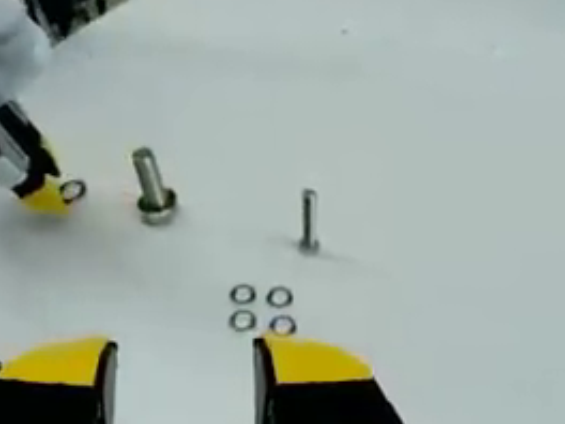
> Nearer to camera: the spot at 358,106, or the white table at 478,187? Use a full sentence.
Of the spot at 358,106 and the white table at 478,187, the shallower in depth is the white table at 478,187.
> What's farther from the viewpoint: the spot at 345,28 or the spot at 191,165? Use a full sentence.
Comparing how far the spot at 345,28 and the spot at 191,165 are from the camera, the farther is the spot at 345,28.
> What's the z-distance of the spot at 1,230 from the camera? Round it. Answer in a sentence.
The camera's distance to the spot at 1,230 comes out to 38 cm.
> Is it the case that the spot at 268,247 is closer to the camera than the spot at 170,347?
No.
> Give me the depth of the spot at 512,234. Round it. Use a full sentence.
The camera sees the spot at 512,234 at a depth of 35 cm.
